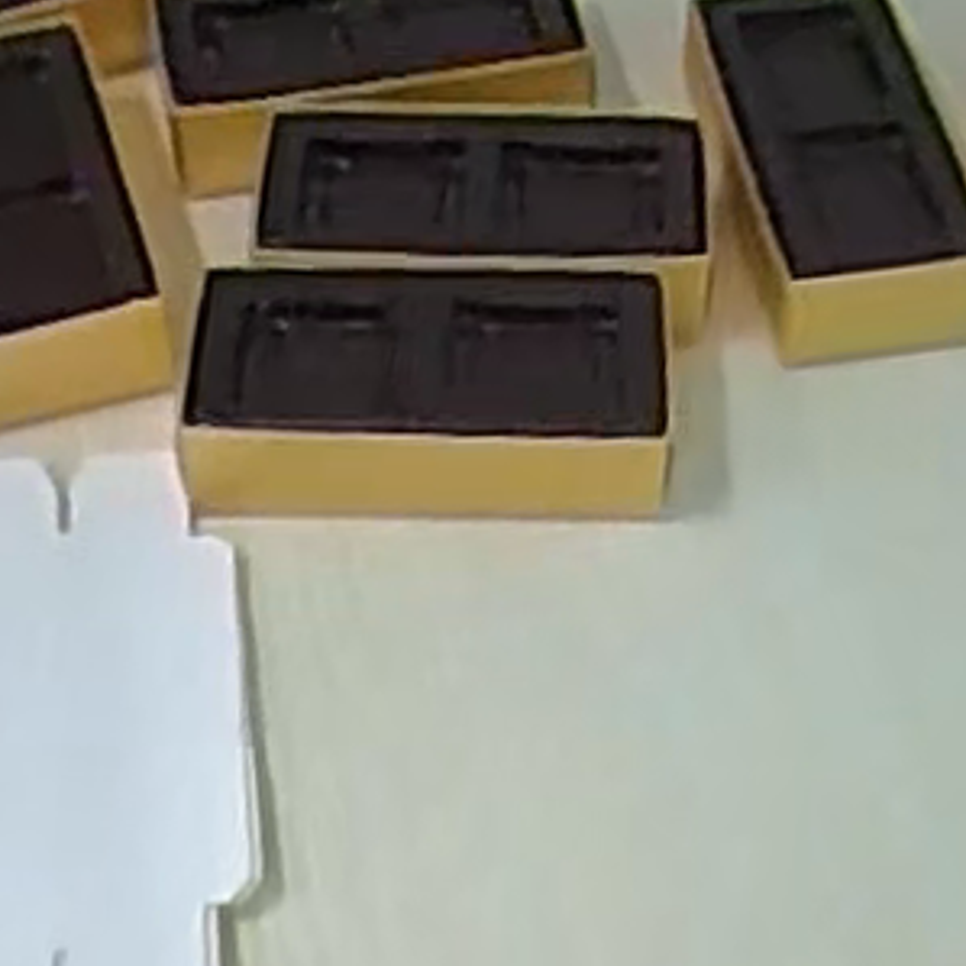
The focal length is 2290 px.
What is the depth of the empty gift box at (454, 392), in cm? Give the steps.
Edges: (182, 392), (670, 392)
Physical size ≈ 11.6 cm
Size in the image = 670 − 182 = 488 px
Distance from the camera = focal length × physical size ÷ size in the image = 2290 × 11.6 ÷ 488 = 54.4 cm
